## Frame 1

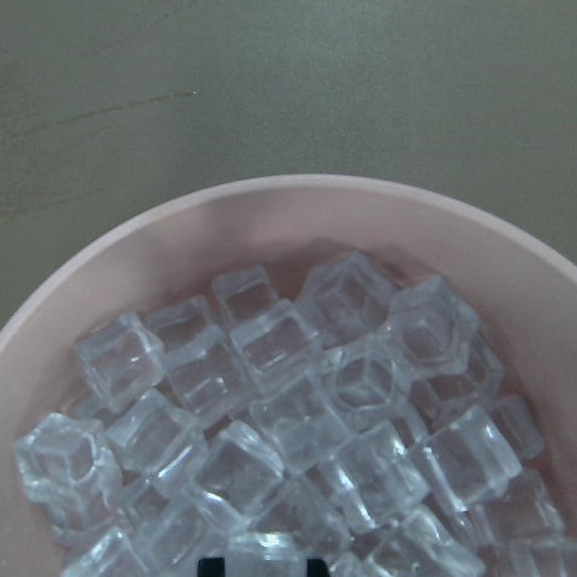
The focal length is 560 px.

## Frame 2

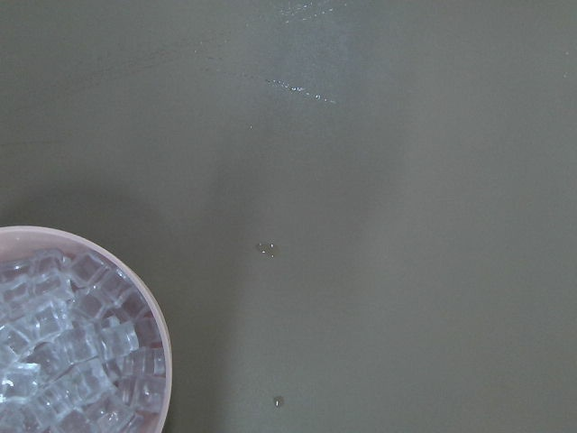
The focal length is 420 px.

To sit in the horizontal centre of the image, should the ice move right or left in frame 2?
Right.
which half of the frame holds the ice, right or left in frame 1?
Left.
